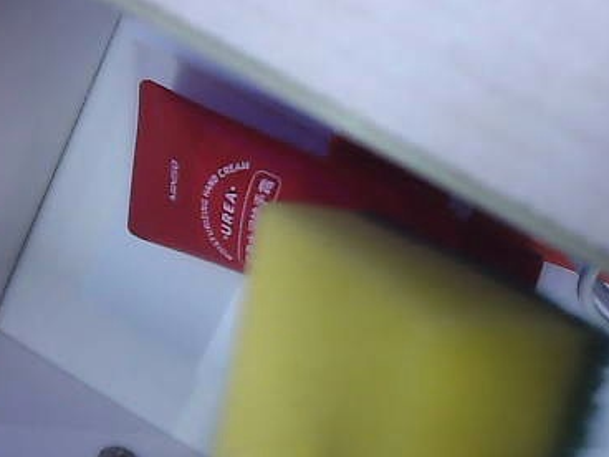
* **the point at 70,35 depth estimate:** 214 mm
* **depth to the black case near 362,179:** No black case in view
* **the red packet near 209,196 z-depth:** 213 mm
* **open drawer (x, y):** 20,279
